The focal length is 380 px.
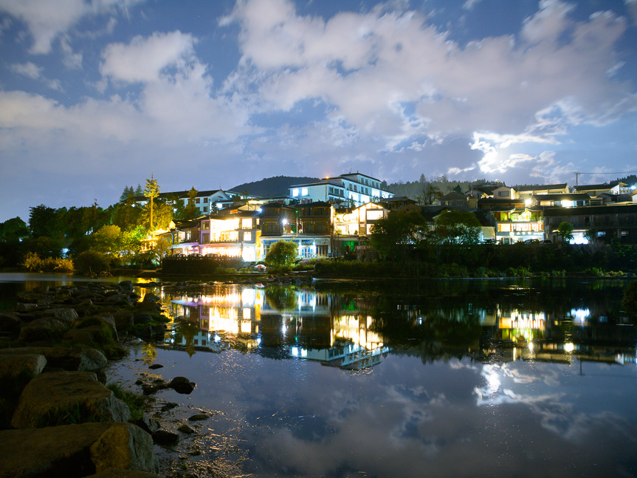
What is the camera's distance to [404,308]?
65.4ft

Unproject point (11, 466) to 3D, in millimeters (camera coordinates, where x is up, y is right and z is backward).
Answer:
(-2152, -2905, -3582)

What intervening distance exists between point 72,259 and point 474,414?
210 ft

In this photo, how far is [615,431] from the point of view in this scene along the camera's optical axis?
20.2 feet

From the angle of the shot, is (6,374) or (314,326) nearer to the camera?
(6,374)

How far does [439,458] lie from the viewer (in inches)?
211

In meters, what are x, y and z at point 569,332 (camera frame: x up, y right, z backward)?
(-3.32, 8.88, -13.50)

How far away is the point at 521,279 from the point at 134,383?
154 feet

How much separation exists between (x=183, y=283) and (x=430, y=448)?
113 ft

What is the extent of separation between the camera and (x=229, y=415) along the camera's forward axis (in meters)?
6.52

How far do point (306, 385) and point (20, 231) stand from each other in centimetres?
9375

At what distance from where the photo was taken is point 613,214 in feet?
195

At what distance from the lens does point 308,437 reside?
585cm

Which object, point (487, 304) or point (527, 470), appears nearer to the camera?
point (527, 470)

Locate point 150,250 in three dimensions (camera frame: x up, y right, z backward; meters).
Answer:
(-1.60, -23.92, -54.16)

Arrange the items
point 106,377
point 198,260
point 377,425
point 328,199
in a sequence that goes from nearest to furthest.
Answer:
point 377,425 → point 106,377 → point 198,260 → point 328,199

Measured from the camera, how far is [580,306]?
68.8ft

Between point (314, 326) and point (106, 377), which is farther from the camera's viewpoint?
point (314, 326)

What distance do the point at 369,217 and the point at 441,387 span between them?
2125 inches

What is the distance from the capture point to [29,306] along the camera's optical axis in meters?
15.1

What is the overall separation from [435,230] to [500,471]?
45.1m

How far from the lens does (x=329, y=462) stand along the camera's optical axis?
5.19m

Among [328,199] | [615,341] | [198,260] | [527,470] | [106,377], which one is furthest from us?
[328,199]
